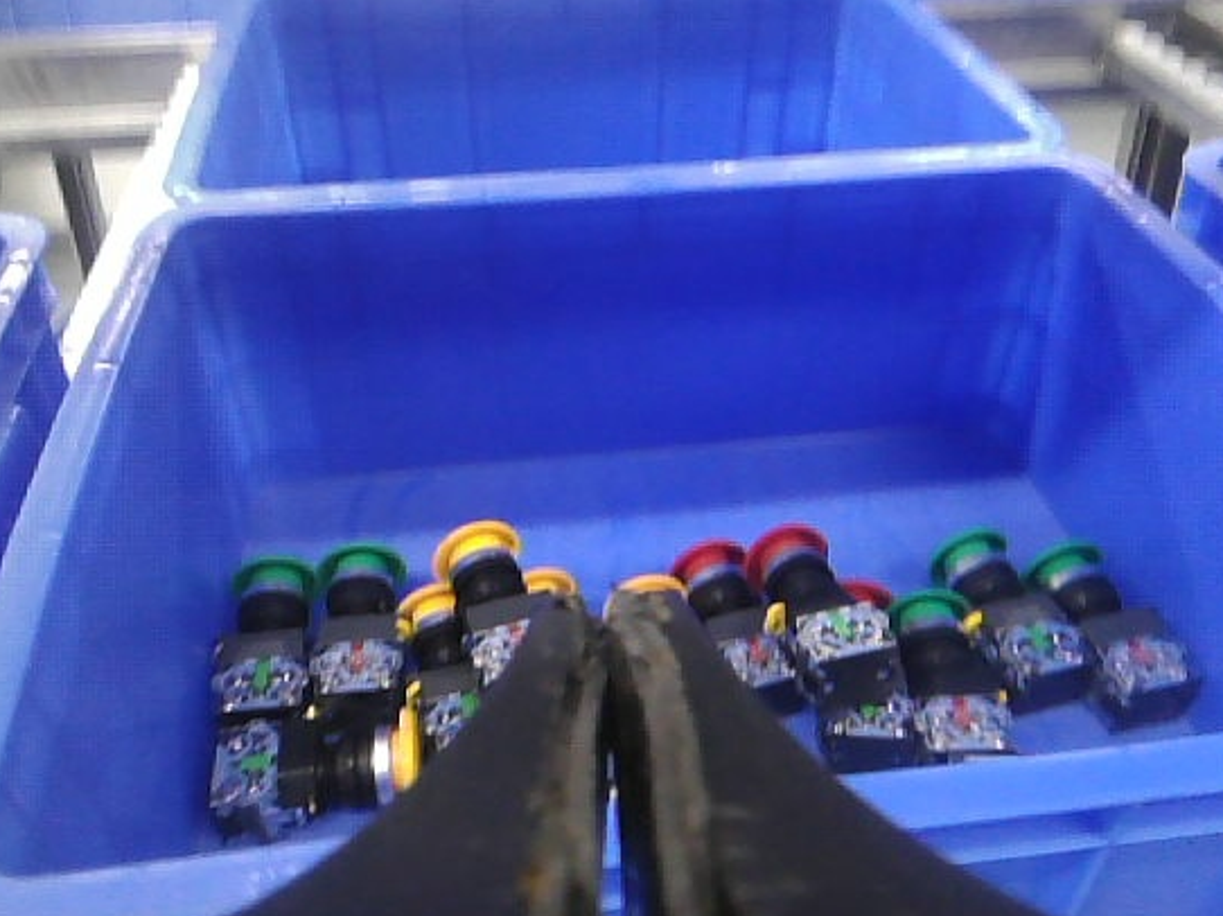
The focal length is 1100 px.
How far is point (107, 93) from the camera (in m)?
1.087
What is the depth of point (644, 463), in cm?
58.7
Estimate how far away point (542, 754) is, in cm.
8.7
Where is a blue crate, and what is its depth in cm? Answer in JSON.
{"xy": [450, 82], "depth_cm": 78.8}
